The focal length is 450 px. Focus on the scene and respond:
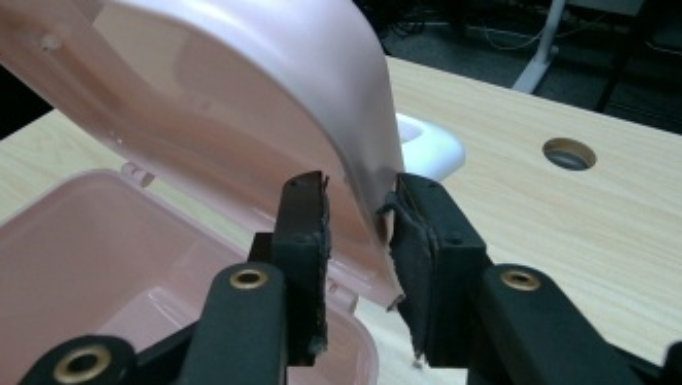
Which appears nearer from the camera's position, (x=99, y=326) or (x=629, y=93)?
(x=99, y=326)

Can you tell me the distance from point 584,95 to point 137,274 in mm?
1629

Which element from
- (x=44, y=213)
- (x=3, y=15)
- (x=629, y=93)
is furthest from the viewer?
(x=629, y=93)

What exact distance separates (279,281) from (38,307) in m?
0.29

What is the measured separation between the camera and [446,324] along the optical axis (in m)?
0.08

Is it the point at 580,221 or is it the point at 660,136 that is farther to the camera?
the point at 660,136

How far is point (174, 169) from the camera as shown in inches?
9.36

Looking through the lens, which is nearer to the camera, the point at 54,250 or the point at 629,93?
the point at 54,250

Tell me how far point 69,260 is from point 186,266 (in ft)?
0.25

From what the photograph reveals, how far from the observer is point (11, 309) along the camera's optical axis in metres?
0.27

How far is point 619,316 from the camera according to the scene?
335 millimetres

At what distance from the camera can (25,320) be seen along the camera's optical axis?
0.28 meters

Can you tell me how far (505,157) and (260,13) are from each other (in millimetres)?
417

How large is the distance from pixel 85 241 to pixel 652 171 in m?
0.49

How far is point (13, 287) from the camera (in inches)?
10.29

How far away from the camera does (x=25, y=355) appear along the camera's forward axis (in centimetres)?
28.7

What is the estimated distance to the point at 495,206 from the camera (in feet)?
1.34

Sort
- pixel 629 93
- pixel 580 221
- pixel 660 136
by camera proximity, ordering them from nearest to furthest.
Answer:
1. pixel 580 221
2. pixel 660 136
3. pixel 629 93

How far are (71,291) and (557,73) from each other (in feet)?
5.75

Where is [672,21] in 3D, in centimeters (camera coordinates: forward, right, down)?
(106.1, 77.1, -39.9)

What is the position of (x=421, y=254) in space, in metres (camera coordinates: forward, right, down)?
(0.081, 0.014, 0.011)

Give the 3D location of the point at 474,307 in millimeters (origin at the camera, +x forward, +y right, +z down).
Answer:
(78, 23, 20)

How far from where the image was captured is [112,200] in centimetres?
28.7
